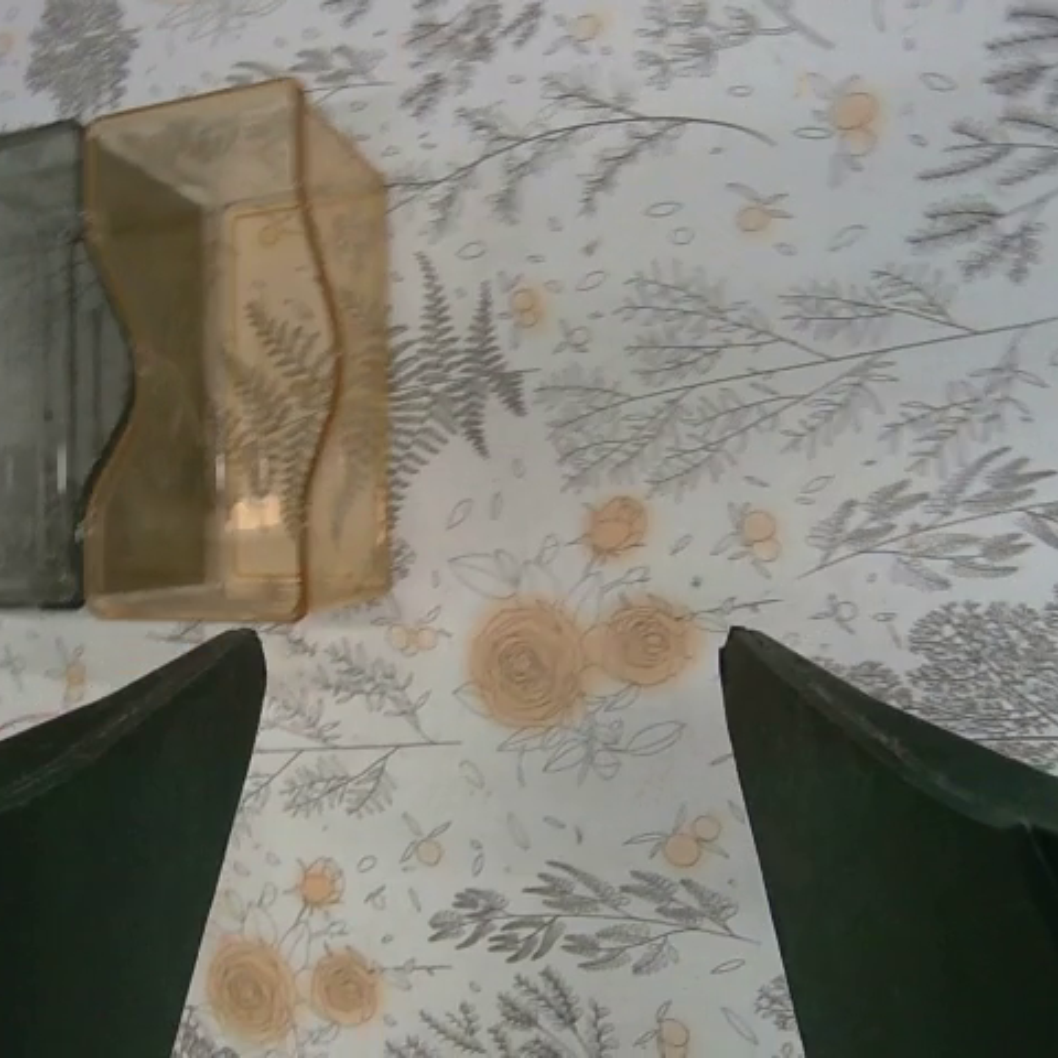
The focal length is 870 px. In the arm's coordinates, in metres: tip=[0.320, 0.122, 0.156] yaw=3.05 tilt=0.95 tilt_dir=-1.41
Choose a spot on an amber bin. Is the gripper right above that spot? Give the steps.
Amber bin: at (236, 210)
Spot straight below the gripper: (643, 611)
Offset right in the image ≈ -0.154 m
Offset up in the image ≈ 0.152 m
Image right, in the arm's axes = (cos(yaw), sin(yaw)) = (cos(3.05), sin(3.05)) = (-0.996, 0.091)
Image up, in the arm's axes = (-sin(yaw), cos(yaw)) = (-0.091, -0.996)
Move = offset right × image right + offset up × image up = -0.154 × (-0.996, 0.091) + 0.152 × (-0.091, -0.996) = (0.140, -0.165) m
Goal = tip + move = (0.320, 0.122) + (0.140, -0.165) = (0.460, -0.043) m
Distance to move = √(0.140² + (-0.165)²) = 0.216 m
Lined up (within 0.02 m)? 0.216 ≥ 0.02, so no
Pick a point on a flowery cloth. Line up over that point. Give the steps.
Flowery cloth: at (799, 303)
Spot straight below the gripper: (643, 611)
Offset right in the image ≈ 0.049 m
Offset up in the image ≈ 0.096 m
Image right, in the arm's axes = (cos(yaw), sin(yaw)) = (cos(3.05), sin(3.05)) = (-0.996, 0.091)
Image up, in the arm's axes = (-sin(yaw), cos(yaw)) = (-0.091, -0.996)
Move = offset right × image right + offset up × image up = 0.049 × (-0.996, 0.091) + 0.096 × (-0.091, -0.996) = (-0.058, -0.091) m
Goal = tip + move = (0.320, 0.122) + (-0.058, -0.091) = (0.262, 0.031) m
Distance to move = √((-0.058)² + (-0.091)²) = 0.108 m
Lined up before the move (within 0.02 m)? 0.108 ≥ 0.02, so no
